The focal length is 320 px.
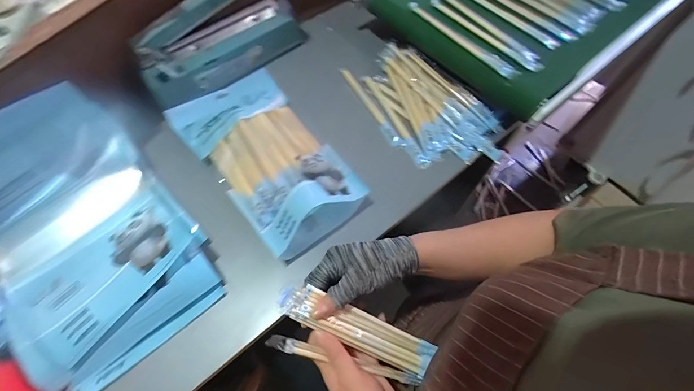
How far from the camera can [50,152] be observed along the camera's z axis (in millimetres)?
463

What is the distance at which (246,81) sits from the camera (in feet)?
1.949

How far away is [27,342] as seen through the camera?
1.187ft

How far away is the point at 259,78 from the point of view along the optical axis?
1.941 ft

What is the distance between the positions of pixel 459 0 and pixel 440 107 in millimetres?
232

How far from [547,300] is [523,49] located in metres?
0.459

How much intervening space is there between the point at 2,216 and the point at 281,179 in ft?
1.220

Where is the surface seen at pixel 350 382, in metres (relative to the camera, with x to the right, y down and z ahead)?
(0.003, 0.187, 0.320)

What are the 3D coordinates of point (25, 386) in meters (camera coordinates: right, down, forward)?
(-0.359, 0.213, 0.356)

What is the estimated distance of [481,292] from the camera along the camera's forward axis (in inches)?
11.76

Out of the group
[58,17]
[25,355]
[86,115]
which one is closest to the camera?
[25,355]

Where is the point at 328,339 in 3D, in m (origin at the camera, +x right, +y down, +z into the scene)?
(-0.020, 0.151, 0.333)

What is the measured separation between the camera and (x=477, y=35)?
0.552 meters

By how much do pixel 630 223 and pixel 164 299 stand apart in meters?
0.516

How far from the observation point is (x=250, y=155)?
1.601 ft

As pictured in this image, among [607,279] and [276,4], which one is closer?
[607,279]

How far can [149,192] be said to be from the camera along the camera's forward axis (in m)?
0.466

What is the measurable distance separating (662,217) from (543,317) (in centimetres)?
14.2

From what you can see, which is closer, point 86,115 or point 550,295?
point 550,295

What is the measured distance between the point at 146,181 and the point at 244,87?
0.774ft

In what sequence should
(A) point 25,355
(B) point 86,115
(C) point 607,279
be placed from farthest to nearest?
(B) point 86,115
(A) point 25,355
(C) point 607,279

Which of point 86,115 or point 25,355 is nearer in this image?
point 25,355

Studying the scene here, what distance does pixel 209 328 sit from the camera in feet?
1.688
